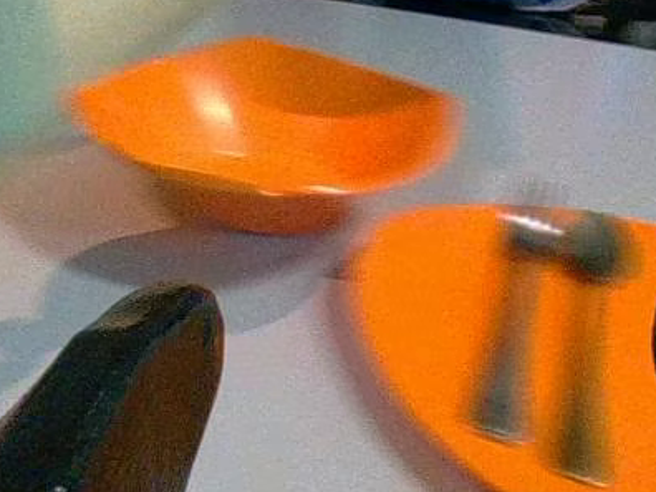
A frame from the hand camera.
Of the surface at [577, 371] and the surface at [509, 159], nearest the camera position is the surface at [577, 371].
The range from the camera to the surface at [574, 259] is 33 centimetres.
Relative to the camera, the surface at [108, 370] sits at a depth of 7 centimetres.
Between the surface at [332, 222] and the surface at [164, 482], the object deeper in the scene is the surface at [332, 222].
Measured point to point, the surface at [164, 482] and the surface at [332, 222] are 28 centimetres apart.
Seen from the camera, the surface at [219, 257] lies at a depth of 33 centimetres.
